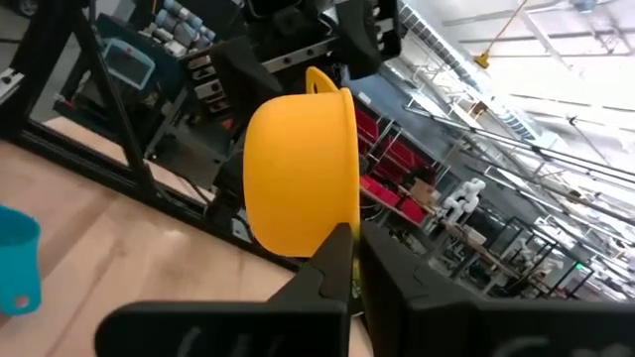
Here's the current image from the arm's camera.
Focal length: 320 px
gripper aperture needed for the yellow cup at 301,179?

4.0 cm

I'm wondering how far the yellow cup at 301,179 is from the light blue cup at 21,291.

33.2 cm

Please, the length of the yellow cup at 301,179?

6.1 cm

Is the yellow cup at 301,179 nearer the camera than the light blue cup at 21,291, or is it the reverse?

The yellow cup

